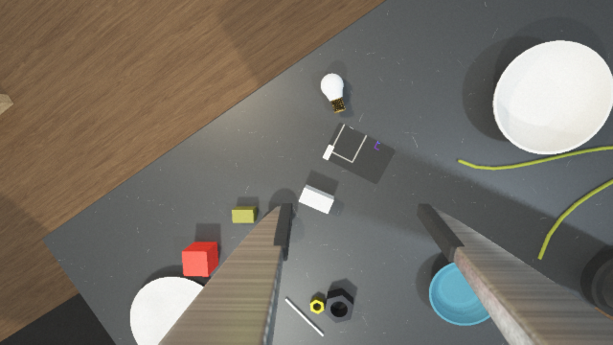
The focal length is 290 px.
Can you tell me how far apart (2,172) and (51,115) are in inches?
16.53

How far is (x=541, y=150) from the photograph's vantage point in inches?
13.38

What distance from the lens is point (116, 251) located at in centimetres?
45.8

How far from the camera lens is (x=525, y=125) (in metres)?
0.368

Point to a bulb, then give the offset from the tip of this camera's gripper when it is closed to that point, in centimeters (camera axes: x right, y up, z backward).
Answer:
(333, 91), offset (1.0, 12.1, -22.0)

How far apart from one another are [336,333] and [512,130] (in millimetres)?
374

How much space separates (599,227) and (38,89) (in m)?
1.992

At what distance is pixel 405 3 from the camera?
1.205 feet

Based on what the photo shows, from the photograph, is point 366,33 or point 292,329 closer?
point 366,33

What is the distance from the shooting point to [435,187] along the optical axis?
394 millimetres

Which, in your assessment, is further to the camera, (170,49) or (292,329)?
(170,49)

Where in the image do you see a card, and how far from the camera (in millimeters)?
(358,153), 398 millimeters

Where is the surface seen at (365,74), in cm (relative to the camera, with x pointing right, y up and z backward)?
(7.8, 13.1, -38.4)

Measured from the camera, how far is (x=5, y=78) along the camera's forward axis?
1.383 m

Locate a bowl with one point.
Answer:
(554, 97)

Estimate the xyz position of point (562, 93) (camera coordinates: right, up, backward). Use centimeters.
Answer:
(31.8, 9.8, -35.8)

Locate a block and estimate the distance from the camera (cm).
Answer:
[316,198], 38.8 cm

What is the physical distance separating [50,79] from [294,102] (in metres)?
1.571

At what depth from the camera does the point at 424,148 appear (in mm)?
389

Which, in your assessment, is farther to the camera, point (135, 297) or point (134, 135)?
point (134, 135)

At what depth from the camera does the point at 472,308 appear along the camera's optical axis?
40.3cm

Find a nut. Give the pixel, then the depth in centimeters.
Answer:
(339, 312), 42.2 centimeters
